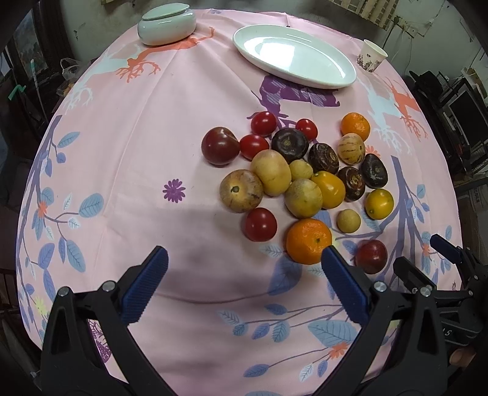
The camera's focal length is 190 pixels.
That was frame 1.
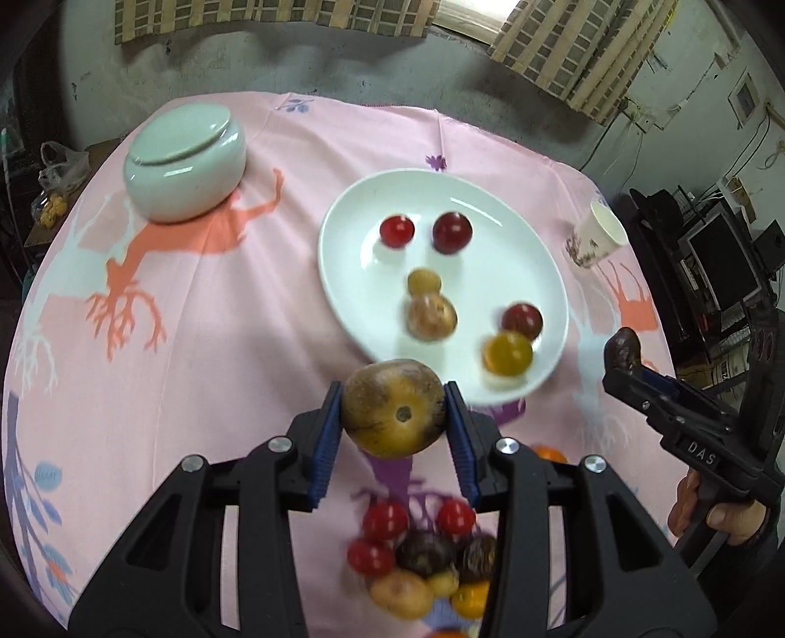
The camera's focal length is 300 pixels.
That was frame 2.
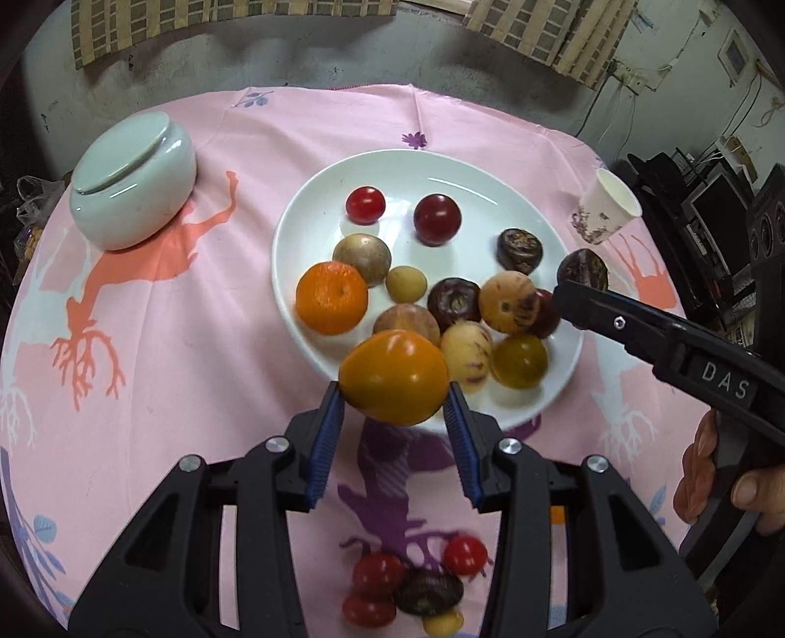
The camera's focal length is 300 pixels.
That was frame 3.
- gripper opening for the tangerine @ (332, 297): 0.045 m
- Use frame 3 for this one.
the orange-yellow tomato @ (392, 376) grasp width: 0.039 m
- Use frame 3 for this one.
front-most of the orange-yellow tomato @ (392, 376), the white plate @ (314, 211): the orange-yellow tomato
